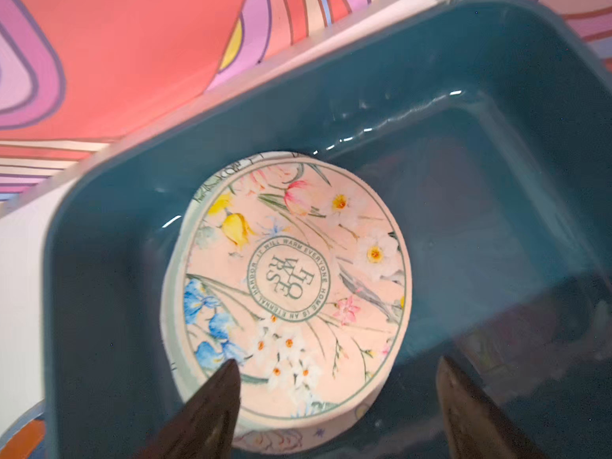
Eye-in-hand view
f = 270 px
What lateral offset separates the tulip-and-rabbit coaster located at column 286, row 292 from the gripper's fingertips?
4.2 centimeters to the left

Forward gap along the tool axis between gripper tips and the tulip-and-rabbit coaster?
9.1 centimeters

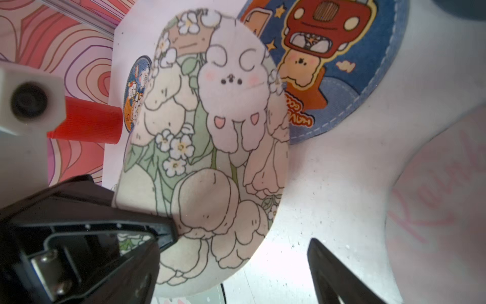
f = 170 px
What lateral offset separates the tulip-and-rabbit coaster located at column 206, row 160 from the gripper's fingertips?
2.0 centimeters to the left

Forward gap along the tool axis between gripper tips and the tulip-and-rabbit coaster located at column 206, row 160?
3.8 centimeters

